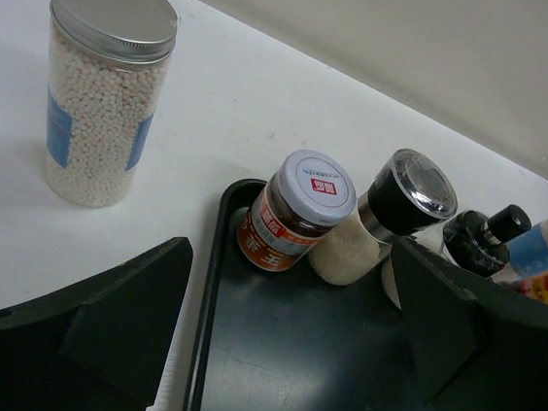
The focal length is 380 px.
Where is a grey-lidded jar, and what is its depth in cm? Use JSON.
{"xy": [113, 25], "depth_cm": 17.9}
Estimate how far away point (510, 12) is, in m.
0.56
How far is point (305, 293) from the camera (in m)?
0.33
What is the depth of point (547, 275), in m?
0.32
